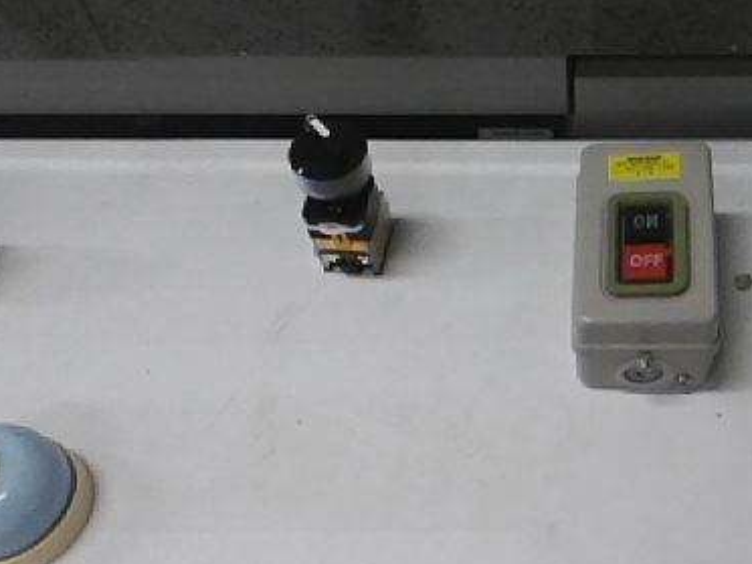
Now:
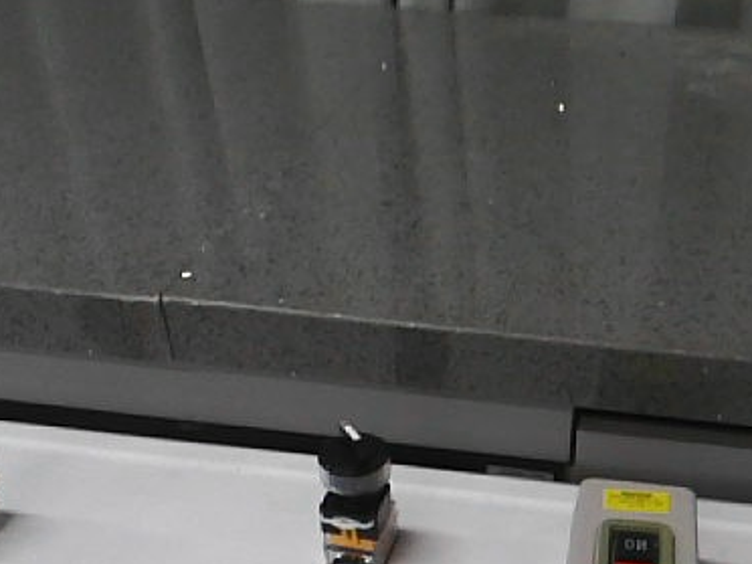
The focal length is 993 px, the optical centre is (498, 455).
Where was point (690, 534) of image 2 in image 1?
[704, 198]
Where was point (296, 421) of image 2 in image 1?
[258, 103]
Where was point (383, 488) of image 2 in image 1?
[366, 184]
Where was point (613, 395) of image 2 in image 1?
[611, 35]
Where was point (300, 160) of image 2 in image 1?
out of view
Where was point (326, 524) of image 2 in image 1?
[313, 231]
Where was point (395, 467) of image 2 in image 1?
[376, 149]
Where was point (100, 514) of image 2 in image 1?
[77, 238]
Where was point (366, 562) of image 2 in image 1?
[364, 263]
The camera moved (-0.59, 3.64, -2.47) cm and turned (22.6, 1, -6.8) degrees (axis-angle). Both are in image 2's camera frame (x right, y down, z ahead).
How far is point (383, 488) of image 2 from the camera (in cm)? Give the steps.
In image 1: (366, 184)
Lens distortion: small
Corrected for the turn = (366, 184) rotated by (-22.6, -1, 6.8) degrees = (361, 567)
Parallax in y = 567 − 488 = 79 px
Pixels from centre = 567 − 455 = 112 px
Depth = (focal length × move down − pixels from centre × move ahead) / parallax = (993 × 3.64 − 112 × (-2.47)) / 79 = (3614.52 − (-276.64)) / 79 = 3891.16 / 79 = 49.3 cm
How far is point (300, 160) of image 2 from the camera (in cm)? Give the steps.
In image 1: out of view, so can't triangulate
Estimated depth ≈ 68.5 cm
